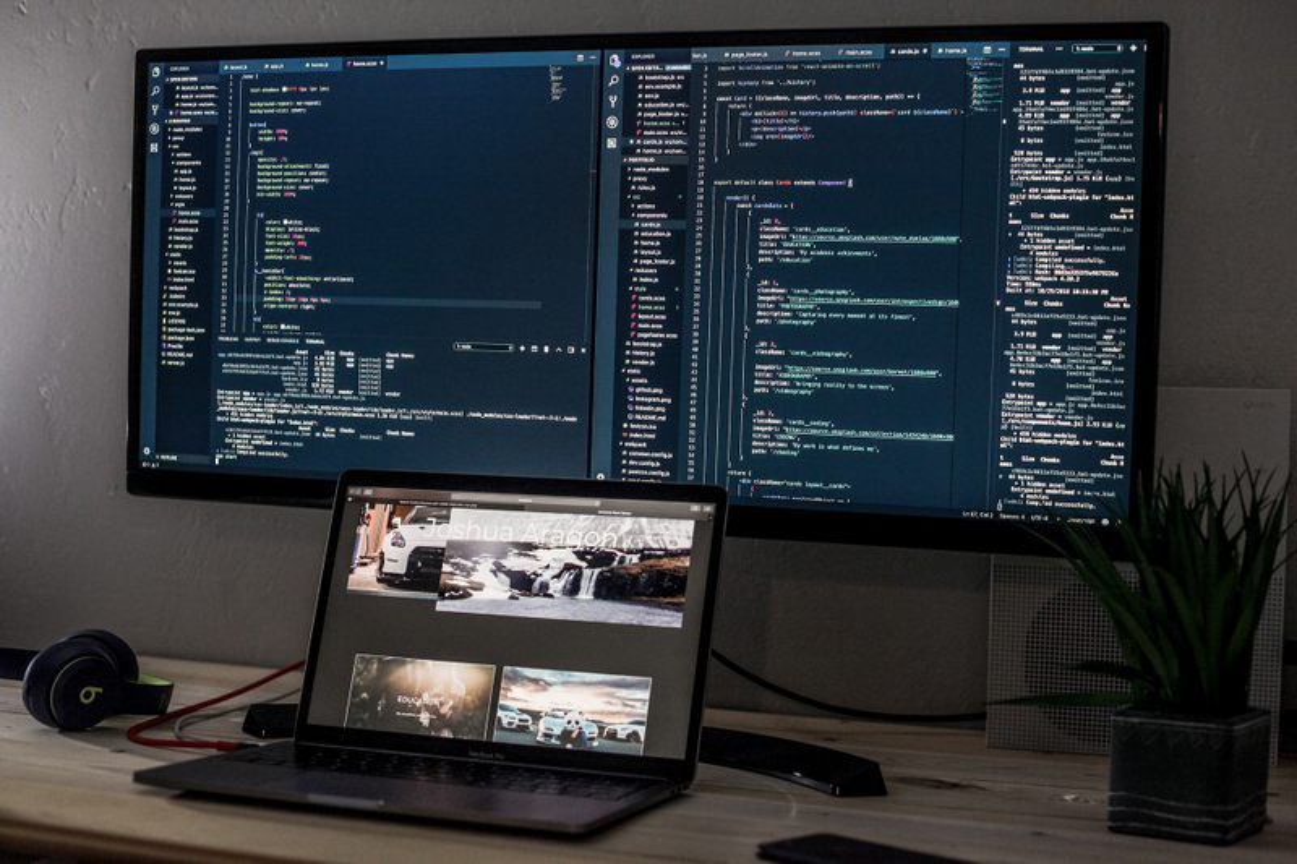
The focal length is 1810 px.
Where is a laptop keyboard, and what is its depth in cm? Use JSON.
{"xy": [446, 770], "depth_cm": 120.9}
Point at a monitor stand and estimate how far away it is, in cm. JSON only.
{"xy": [793, 762], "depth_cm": 126.8}
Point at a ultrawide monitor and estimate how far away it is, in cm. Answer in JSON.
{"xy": [663, 268], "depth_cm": 136.8}
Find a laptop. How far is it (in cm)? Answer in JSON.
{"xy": [495, 655], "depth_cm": 127.4}
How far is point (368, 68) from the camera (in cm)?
142.6
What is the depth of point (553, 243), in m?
1.39
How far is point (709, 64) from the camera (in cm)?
135.8
